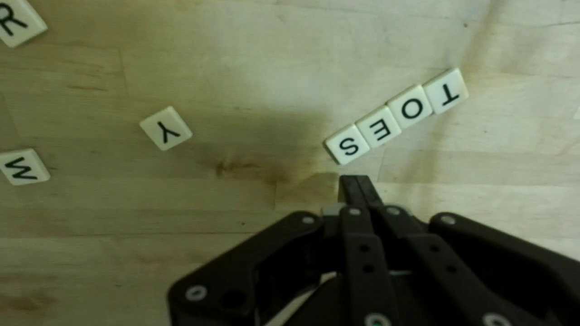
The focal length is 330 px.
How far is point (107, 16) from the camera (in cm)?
14.1
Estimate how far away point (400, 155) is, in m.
0.192
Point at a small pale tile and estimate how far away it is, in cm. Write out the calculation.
Pixel: (166, 128)
Edge pixels: (151, 139), (182, 118)
Size in the image = √((182 - 151)² + (139 - 118)²) = 37 px
Physical size ≈ 1.9 cm
Depth = focal length × physical size / size in the image = 330 × 1.9 / 37 = 16.9 cm
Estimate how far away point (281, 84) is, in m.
0.163
